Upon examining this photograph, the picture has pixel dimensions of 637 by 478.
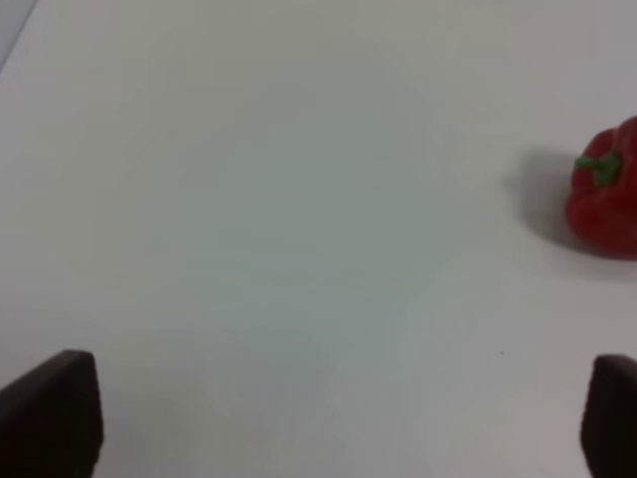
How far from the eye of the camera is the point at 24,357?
0.317 metres

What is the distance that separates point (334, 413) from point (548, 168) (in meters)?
0.200

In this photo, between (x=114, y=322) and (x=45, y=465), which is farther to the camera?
(x=114, y=322)

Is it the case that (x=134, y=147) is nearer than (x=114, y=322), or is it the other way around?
(x=114, y=322)

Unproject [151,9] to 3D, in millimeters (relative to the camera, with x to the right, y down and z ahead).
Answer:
(-117, -161, 436)

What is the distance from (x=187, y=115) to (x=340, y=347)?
179mm

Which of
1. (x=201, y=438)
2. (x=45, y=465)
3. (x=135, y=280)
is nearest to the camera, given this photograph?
(x=45, y=465)

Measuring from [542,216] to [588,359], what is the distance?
87mm

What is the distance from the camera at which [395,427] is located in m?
0.304

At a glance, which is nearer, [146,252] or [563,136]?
[146,252]

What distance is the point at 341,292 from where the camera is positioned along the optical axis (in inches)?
13.28

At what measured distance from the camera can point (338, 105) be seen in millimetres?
399

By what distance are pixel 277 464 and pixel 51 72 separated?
28.8cm

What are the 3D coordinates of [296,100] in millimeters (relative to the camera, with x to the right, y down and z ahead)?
(-14, -90, 400)

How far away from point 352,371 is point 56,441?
223mm

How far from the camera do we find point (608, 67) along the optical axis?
1.383ft

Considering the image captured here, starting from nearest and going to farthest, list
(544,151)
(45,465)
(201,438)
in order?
(45,465) → (201,438) → (544,151)

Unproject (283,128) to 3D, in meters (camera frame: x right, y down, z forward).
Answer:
(-0.022, -0.070, 0.389)

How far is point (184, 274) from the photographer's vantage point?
340mm

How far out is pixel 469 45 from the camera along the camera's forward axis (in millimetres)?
428

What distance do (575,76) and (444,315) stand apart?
201 mm

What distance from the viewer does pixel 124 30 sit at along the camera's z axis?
426 millimetres

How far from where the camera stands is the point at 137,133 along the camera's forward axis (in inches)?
15.12
